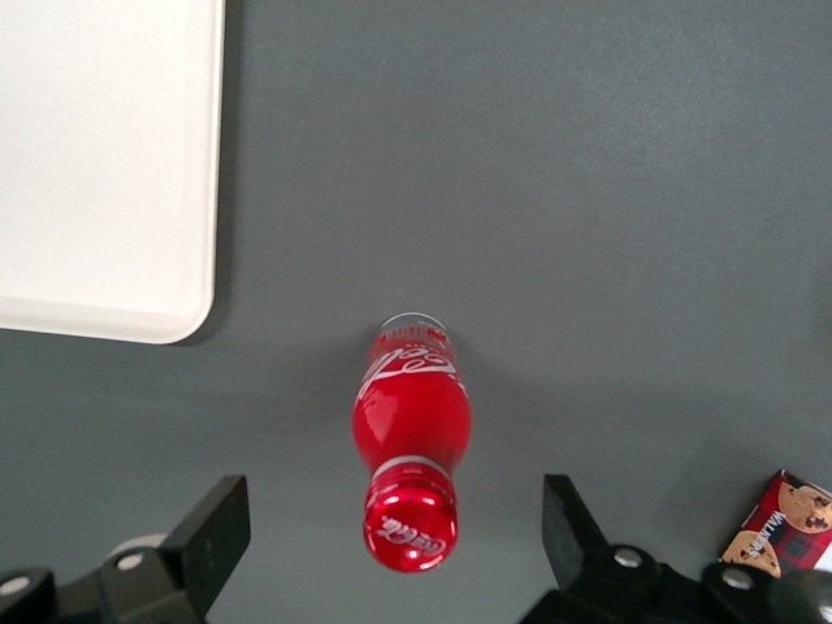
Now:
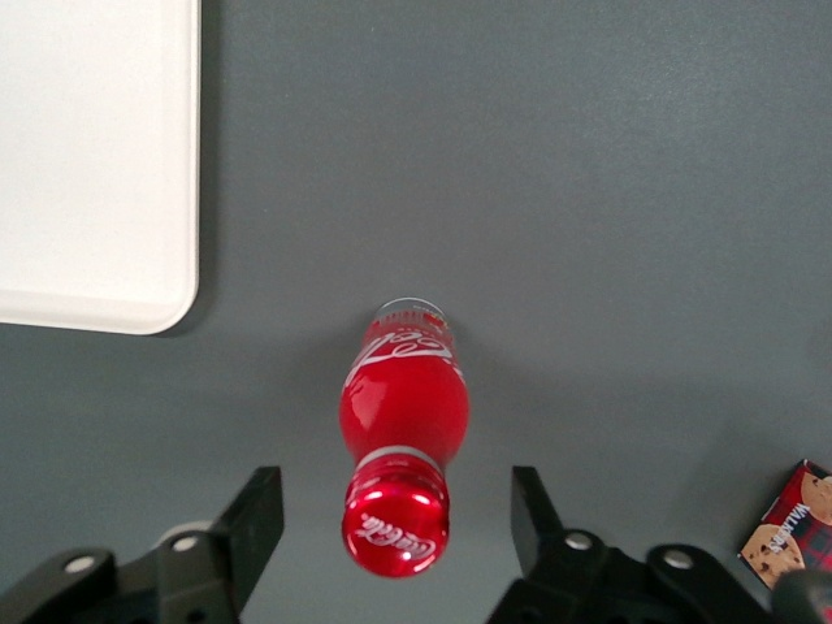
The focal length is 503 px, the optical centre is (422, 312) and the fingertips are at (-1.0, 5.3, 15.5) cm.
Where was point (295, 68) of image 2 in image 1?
[311, 84]
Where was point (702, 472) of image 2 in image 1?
[687, 480]
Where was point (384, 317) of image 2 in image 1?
[390, 332]
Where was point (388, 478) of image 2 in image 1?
[404, 485]
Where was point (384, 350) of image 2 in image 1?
[394, 365]
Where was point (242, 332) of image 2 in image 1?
[253, 342]
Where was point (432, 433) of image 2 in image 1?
[440, 444]
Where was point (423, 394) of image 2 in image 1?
[431, 408]
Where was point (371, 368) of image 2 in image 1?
[383, 383]
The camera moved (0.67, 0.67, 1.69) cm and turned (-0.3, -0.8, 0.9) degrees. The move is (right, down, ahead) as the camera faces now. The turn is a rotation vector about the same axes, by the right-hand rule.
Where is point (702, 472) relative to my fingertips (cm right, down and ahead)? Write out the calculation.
Match in image 1: (687, 480)
Lens distortion: small
With the camera's turn undone = (687, 480) rotated by (0.3, 0.8, -0.9) degrees = (698, 474)
Shift in x = 698 - 702 = -4 px, too small to triangulate
Estimated depth: about 32.8 cm
Right of the camera: about 18.5 cm
Down from the camera: about 10.6 cm
Offset = (right, down, depth) - fingertips = (18.5, 10.6, 32.8) - (-1.0, 5.3, 15.5) = (19.5, 5.3, 17.3) cm
Between the fingers? no
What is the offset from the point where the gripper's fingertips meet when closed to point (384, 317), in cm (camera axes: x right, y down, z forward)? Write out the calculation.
Match in image 1: (390, 332)
Lens distortion: small, but the shift is too small to rely on once the turn is undone
Estimated depth: about 26.7 cm
Right of the camera = (x - centre x) * depth / focal length = (384 - 422) * 26.7 / 503 = -2.0 cm
Down from the camera = (y - centre y) * depth / focal length = (317 - 312) * 26.7 / 503 = 0.3 cm
Offset = (right, down, depth) - fingertips = (-2.0, 0.3, 26.7) - (-1.0, 5.3, 15.5) = (-1.0, -5.0, 11.2) cm
Between the fingers? no
